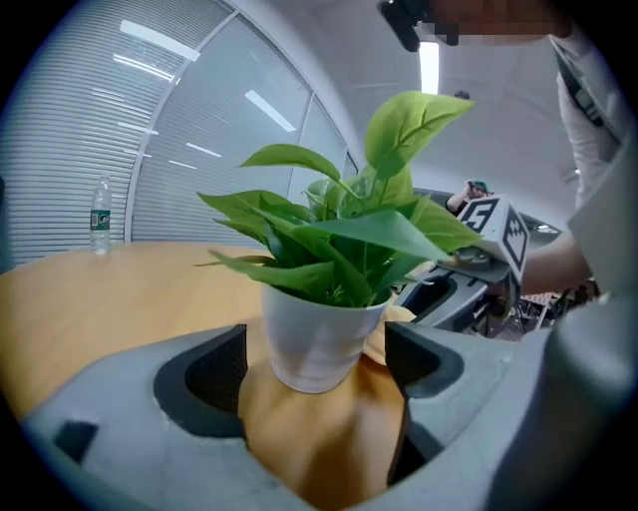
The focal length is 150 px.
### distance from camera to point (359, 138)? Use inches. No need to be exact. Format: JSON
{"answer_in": 103}

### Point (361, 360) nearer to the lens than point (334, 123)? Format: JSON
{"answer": true}

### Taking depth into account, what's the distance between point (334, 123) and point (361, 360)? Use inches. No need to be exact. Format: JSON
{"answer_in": 96}

